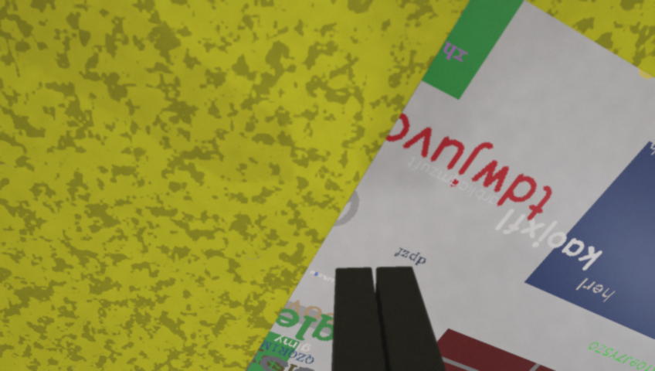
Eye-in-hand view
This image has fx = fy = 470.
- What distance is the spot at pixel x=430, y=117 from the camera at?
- around 5.2 in
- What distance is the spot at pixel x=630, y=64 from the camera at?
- around 5.0 in
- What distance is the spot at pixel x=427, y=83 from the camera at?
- around 5.1 in
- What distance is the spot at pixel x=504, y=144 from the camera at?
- around 5.4 in
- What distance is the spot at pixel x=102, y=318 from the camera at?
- around 6.6 in
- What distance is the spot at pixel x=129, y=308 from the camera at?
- around 6.5 in
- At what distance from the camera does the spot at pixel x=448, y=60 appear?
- around 4.9 in
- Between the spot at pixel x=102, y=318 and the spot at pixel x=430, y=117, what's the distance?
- around 5.2 in
